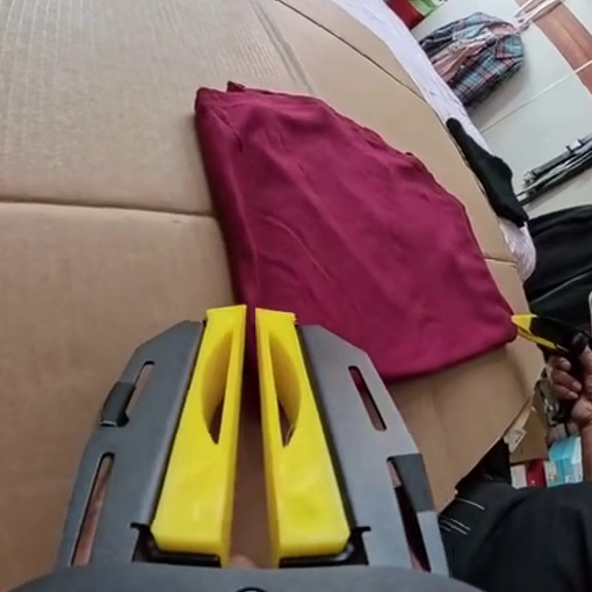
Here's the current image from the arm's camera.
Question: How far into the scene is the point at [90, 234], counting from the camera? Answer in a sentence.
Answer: The point at [90, 234] sits 271mm from the camera.

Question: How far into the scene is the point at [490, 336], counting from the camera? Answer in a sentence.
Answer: The point at [490, 336] sits 759mm from the camera.

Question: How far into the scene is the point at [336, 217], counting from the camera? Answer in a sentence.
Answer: The point at [336, 217] sits 481mm from the camera.

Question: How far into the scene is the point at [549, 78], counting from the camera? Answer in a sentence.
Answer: The point at [549, 78] sits 2908mm from the camera.

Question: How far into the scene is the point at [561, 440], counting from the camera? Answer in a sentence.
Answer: The point at [561, 440] sits 3010mm from the camera.

